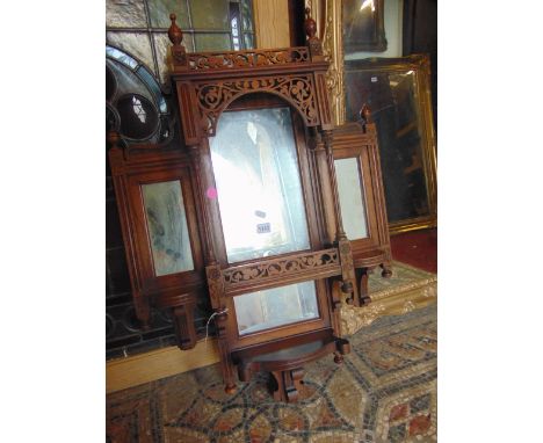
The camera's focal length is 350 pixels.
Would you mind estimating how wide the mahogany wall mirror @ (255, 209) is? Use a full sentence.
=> In reality, the mahogany wall mirror @ (255, 209) is 70 cm wide.
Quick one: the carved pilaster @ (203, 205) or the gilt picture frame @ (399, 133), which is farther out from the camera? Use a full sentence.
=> Between the carved pilaster @ (203, 205) and the gilt picture frame @ (399, 133), the one that lies farther from the camera is the gilt picture frame.
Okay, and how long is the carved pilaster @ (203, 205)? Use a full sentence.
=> In real life, the carved pilaster @ (203, 205) is about 30 cm long.
